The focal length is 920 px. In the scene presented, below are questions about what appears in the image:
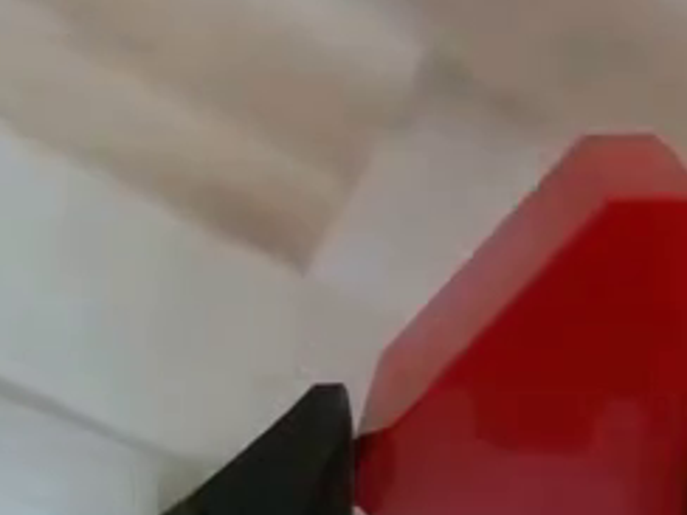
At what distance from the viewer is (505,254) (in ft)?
0.340

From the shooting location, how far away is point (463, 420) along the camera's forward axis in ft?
0.302

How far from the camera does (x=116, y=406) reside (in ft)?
0.560

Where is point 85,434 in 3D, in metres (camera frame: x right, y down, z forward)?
(-0.047, 0.033, 0.173)

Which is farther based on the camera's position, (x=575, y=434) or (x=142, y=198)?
(x=142, y=198)

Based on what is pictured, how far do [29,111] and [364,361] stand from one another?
7.0 cm

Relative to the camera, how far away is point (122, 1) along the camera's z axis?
146 millimetres

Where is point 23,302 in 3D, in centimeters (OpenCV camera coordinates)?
(-5.5, 0.8, 16.4)

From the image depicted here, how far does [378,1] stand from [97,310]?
72 mm

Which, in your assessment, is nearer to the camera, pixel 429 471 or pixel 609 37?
pixel 429 471

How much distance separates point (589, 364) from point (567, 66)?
72mm

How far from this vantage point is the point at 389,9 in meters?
0.145

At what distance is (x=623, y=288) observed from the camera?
88 mm

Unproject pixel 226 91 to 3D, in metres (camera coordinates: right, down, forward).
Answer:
(-0.018, -0.027, 0.150)

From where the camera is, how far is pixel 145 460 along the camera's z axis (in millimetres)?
174

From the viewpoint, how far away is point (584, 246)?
8.7 centimetres

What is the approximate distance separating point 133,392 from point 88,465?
0.060 feet

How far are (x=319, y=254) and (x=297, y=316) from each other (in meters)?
0.012

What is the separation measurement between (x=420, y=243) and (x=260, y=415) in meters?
0.044

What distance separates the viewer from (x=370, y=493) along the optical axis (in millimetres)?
96

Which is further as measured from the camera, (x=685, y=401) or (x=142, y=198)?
(x=142, y=198)
